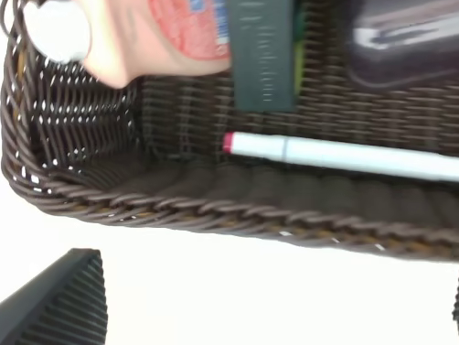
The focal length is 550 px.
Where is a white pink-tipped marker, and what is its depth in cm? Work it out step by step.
Location: (355, 158)
Edges: (358, 171), (361, 145)
Size in pixels = √((361 − 358)² + (171 − 145)²) = 26 px
Actual size ≈ 1.5 cm
Depth = focal length × actual size / size in pixels = 550 × 1.5 / 26 = 31.7 cm
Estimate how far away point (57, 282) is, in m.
0.096
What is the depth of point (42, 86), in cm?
27.7
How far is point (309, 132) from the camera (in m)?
0.338
